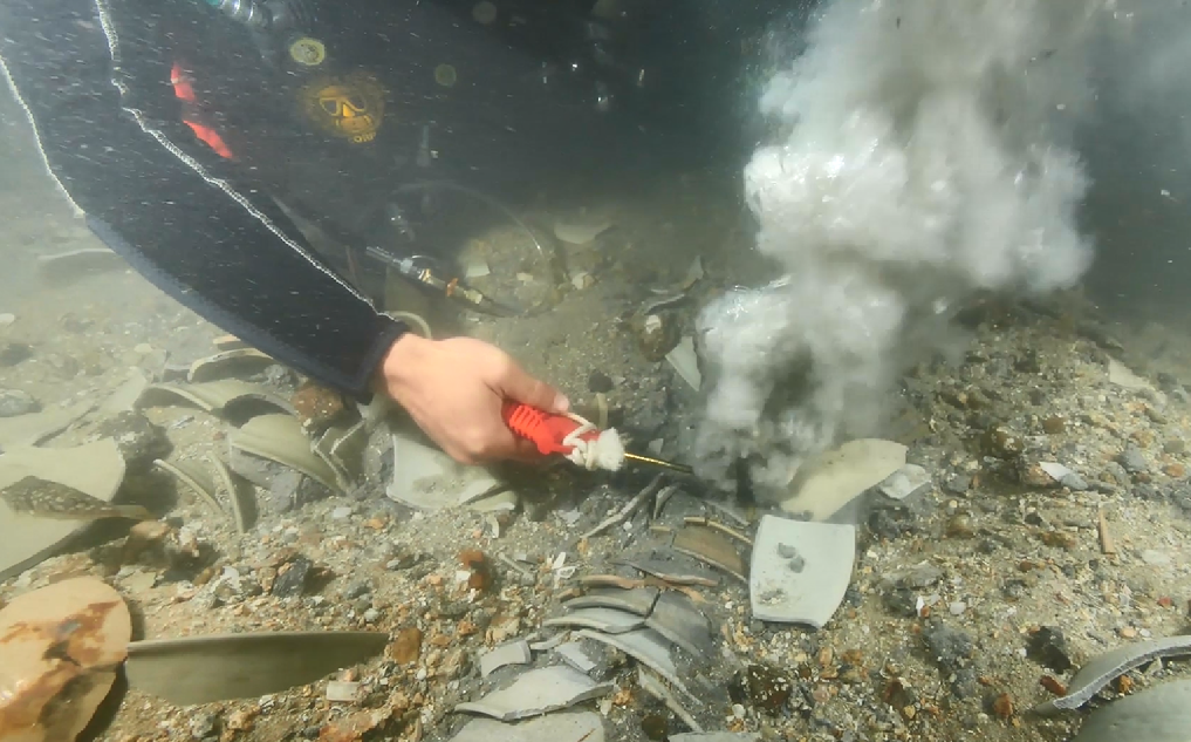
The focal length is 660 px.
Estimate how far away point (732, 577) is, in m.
0.46
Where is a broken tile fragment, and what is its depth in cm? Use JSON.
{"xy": [539, 694], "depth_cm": 36.6}
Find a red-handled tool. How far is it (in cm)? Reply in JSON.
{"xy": [573, 437], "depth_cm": 44.6}
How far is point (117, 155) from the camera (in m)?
0.47
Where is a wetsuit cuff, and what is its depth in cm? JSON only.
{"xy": [377, 355], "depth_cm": 48.2}
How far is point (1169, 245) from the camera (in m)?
0.63
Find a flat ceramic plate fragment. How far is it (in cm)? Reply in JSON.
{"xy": [244, 662], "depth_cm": 36.8}
